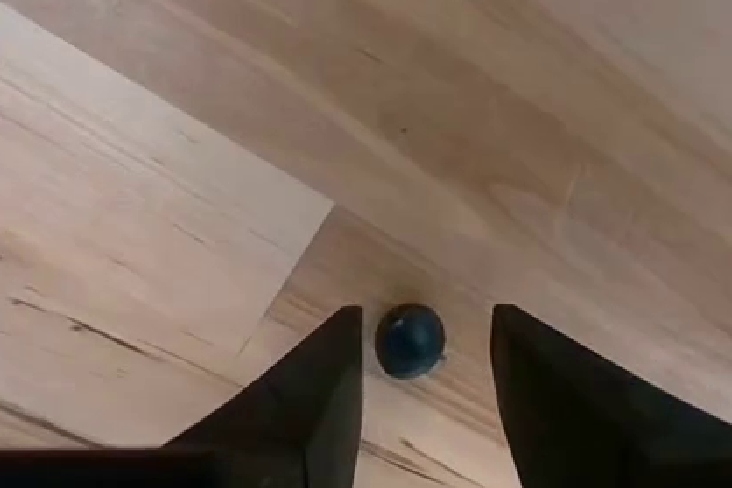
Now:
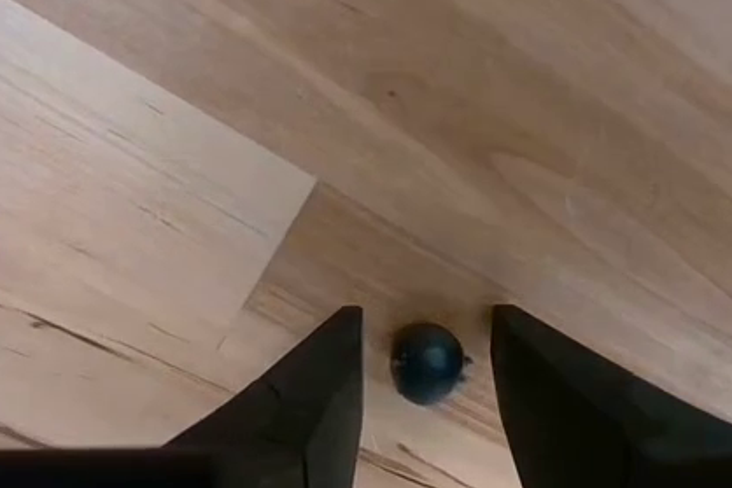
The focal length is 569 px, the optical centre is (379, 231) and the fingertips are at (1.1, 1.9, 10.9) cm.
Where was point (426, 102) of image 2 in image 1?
[434, 138]
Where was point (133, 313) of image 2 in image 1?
[165, 319]
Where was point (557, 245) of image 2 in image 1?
[545, 263]
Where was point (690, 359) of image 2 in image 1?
[663, 362]
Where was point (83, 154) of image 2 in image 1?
[124, 178]
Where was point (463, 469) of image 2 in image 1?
[459, 462]
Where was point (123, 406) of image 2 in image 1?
[154, 403]
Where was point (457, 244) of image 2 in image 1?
[457, 260]
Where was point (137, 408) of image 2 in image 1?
[167, 405]
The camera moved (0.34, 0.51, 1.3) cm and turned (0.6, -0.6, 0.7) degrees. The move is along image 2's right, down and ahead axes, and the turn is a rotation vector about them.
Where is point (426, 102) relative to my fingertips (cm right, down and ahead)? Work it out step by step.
In image 1: (434, 138)
Lens distortion: small
With the camera's turn undone = (434, 138) rotated by (-0.6, 0.6, -0.7) degrees = (439, 143)
Shift in y = 143 − 102 = 41 px
Pixels from centre = 143 − 231 = -88 px
Depth = (focal length × move down − pixels from centre × move ahead) ÷ shift = (569 × 0.51 − (-88) × 1.3) ÷ 41 = (290.19 − (-114.4)) ÷ 41 = 404.59 ÷ 41 = 9.9 cm
Right of the camera = (x − centre x) × depth ÷ focal length = (426 − 379) × 9.9 ÷ 569 = 0.8 cm
Down from the camera = (y − centre y) × depth ÷ focal length = (102 − 231) × 9.9 ÷ 569 = -2.2 cm
Offset = (right, down, depth) − fingertips = (0.8, -2.2, 9.9) − (1.1, 1.9, 10.9) = (-0.3, -4.1, -1.0) cm
Between the fingers? no
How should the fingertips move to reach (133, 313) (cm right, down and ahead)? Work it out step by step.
In image 1: (165, 319)
Lens distortion: small
With the camera's turn undone = (165, 319) rotated by (-0.6, 0.6, -0.7) degrees = (173, 327)
Shift in x = 173 − 133 = 40 px
Pixels from centre = 173 − 379 = -206 px
Depth = (focal length × move right − pixels from centre × move ahead) ÷ shift = (569 × 0.34 − (-206) × 1.3) ÷ 40 = (193.46 − (-267.8)) ÷ 40 = 461.26 ÷ 40 = 11.5 cm
Right of the camera = (x − centre x) × depth ÷ focal length = (133 − 379) × 11.5 ÷ 569 = -5.0 cm
Down from the camera = (y − centre y) × depth ÷ focal length = (313 − 231) × 11.5 ÷ 569 = 1.7 cm
Offset = (right, down, depth) − fingertips = (-5.0, 1.7, 11.5) − (1.1, 1.9, 10.9) = (-6.1, -0.2, 0.6) cm
Between the fingers? no
